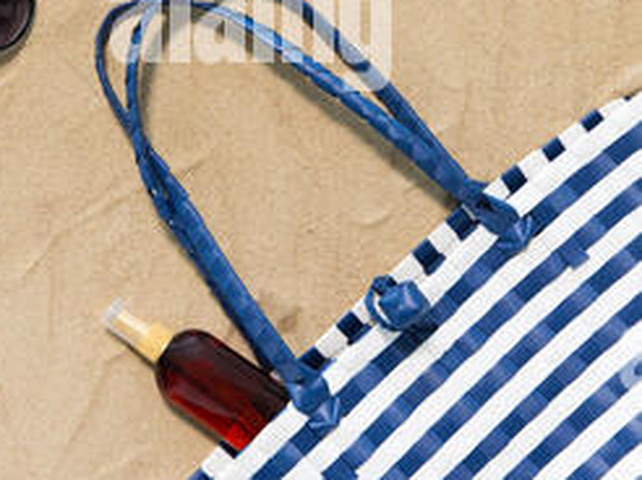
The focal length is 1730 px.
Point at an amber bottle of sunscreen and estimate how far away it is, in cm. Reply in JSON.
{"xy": [204, 376], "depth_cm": 112.9}
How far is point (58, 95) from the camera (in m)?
1.179
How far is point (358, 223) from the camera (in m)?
1.168
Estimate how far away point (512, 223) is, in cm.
109.2
